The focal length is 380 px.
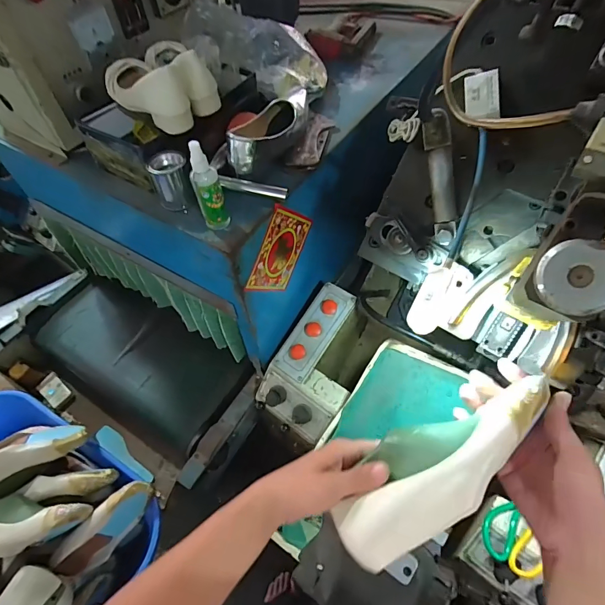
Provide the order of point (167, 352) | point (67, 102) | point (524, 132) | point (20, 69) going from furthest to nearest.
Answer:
point (167, 352) > point (67, 102) > point (20, 69) > point (524, 132)

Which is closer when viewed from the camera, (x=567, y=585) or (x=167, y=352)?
(x=567, y=585)

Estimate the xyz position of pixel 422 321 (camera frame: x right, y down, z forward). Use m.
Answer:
(0.132, 0.021, 0.419)

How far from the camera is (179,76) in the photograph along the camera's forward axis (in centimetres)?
55.8

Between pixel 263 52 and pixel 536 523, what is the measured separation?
0.91 m

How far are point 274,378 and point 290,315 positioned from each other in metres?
0.15

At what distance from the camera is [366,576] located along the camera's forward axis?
0.47m

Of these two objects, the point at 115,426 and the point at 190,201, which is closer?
the point at 190,201

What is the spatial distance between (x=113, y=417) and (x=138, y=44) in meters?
0.88

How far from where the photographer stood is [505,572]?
2.076 ft

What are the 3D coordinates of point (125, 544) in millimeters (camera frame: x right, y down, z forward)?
(-383, 525, 827)

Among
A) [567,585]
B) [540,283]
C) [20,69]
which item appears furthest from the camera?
[20,69]

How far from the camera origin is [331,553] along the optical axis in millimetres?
502

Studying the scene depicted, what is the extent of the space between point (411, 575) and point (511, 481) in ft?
0.54

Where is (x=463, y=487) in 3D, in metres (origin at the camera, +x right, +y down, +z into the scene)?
(0.147, 0.168, 0.348)

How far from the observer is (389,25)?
101.0 cm

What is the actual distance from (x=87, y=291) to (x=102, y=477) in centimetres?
58.9

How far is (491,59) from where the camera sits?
47.8cm

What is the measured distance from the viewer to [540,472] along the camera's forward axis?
380 mm

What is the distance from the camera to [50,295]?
3.663ft

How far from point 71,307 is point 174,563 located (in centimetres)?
93.6

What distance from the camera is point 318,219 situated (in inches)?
31.76

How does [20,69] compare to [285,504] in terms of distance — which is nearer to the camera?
[285,504]
